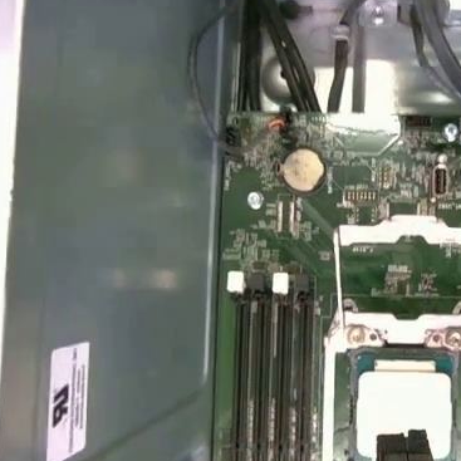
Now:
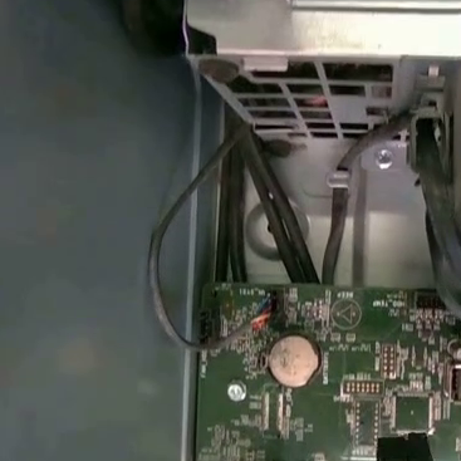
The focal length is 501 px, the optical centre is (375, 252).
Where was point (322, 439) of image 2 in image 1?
[327, 238]
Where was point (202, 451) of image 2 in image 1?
[226, 251]
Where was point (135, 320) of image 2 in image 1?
[178, 96]
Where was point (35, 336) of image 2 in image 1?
[119, 36]
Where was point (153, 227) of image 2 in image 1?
[192, 34]
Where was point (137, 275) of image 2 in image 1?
[181, 61]
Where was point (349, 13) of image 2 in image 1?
out of view
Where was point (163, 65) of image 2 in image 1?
out of view
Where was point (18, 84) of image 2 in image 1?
out of view
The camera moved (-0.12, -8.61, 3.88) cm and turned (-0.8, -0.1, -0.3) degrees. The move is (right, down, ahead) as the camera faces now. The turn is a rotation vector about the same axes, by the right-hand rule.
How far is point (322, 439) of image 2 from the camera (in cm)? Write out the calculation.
Same point in image 1: (327, 238)
Lens distortion: small
Without the rotation = (327, 238) rotated by (0.8, 0.1, 0.3) degrees = (328, 231)
Disparity in y = 231 − 439 = -208 px
Pixels from centre = 231 − 252 = -21 px
Depth = (focal length × move down − pixels from centre × move ahead) / disparity = (501 × (-8.61) − (-21) × 3.88) / (-208) = (-4313.61 − (-81.48)) / (-208) = -4232.13 / (-208) = 20.3 cm
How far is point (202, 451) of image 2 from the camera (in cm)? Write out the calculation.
Same point in image 1: (226, 251)
Lens distortion: small
Without the rotation = (226, 251) rotated by (0.8, 0.1, 0.3) degrees = (227, 243)
Disparity in y = 243 − 451 = -208 px
Pixels from centre = 243 − 252 = -9 px
Depth = (focal length × move down − pixels from centre × move ahead) / disparity = (501 × (-8.61) − (-9) × 3.88) / (-208) = (-4313.61 − (-34.92)) / (-208) = -4278.69 / (-208) = 20.6 cm
